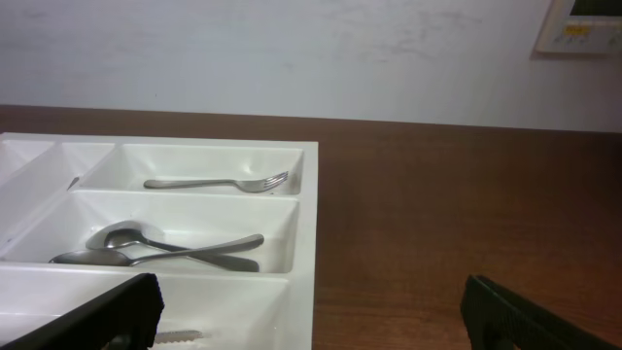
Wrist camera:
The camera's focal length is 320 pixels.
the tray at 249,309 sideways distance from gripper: left by 48 mm
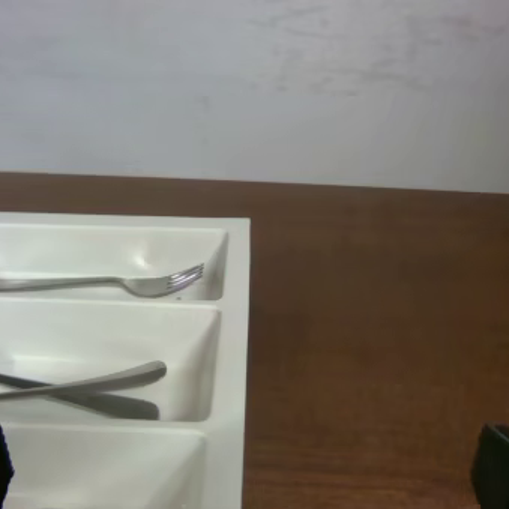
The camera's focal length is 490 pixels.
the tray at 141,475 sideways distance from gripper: left by 49 mm
